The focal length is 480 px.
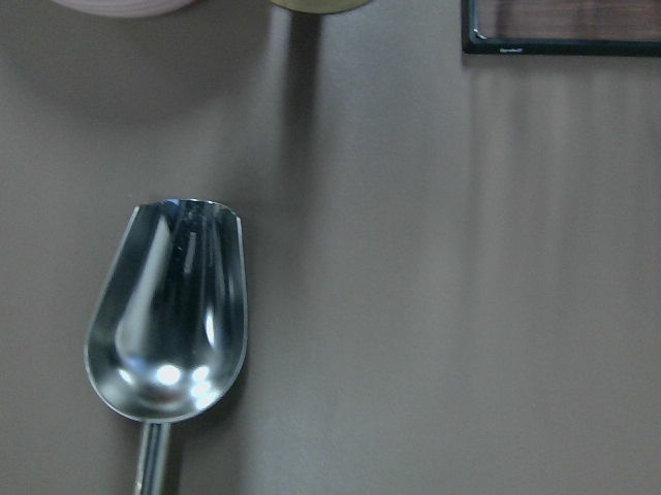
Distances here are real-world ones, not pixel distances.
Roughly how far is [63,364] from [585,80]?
1.410 ft

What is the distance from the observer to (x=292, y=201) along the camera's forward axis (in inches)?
13.50

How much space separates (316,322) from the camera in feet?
1.11

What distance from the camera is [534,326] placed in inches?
13.60

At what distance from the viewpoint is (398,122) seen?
1.149 ft

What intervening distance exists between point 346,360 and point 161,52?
10.19 inches

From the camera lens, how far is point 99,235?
0.34 meters

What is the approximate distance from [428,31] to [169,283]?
0.26m

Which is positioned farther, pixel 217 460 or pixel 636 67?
pixel 636 67

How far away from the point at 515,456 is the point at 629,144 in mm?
245

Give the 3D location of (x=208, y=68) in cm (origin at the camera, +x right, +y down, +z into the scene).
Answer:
(-9.0, -12.9, 34.6)

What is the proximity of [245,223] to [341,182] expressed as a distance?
0.07 m

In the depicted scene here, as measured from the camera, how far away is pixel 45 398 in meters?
0.33

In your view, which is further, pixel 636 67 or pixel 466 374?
pixel 636 67

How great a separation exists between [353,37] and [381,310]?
0.20 metres

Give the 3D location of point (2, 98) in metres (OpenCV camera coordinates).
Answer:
(-0.234, -0.105, 0.338)

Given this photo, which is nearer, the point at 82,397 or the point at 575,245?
the point at 82,397

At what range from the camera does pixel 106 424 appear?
1.071 feet

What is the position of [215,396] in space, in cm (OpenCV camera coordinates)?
(-7.1, 9.1, 29.0)

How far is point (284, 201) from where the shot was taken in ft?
1.12

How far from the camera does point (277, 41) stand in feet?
1.15
